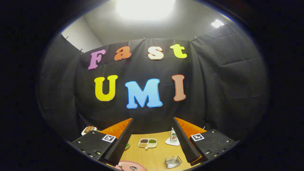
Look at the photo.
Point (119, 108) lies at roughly 710 mm from the camera.
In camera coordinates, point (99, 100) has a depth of 695 mm.
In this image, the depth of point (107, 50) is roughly 744 mm.
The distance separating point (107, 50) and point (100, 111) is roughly 845 mm.
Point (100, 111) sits 683 mm from the camera.
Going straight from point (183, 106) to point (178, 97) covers 126 mm.
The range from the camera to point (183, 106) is 772 mm.
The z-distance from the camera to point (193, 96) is 788 mm.
